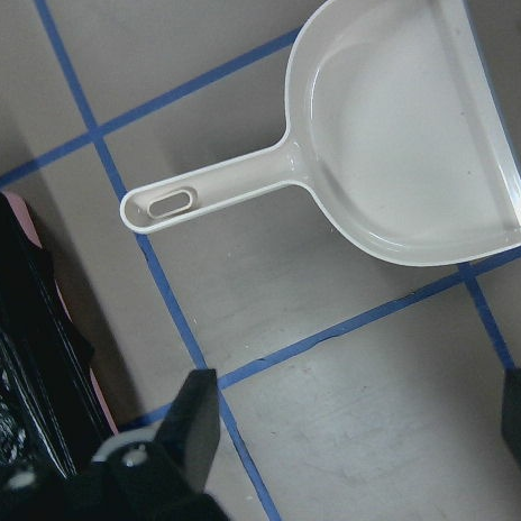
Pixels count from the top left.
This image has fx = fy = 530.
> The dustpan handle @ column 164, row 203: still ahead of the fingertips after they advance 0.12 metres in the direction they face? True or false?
True.
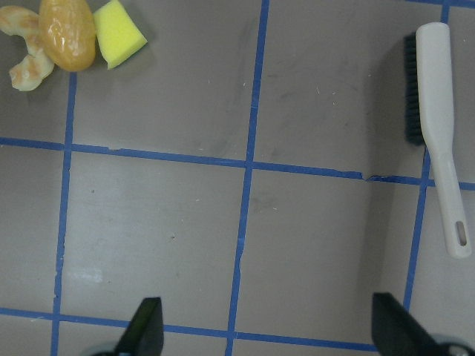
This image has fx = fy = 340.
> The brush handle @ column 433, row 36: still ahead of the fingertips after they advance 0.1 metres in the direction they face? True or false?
True.
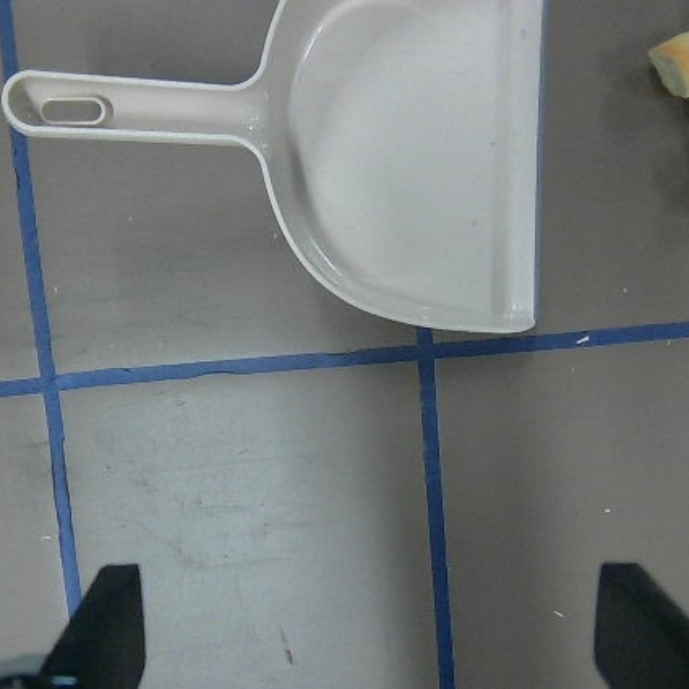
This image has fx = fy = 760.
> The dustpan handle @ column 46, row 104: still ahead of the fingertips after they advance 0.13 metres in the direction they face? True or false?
True.
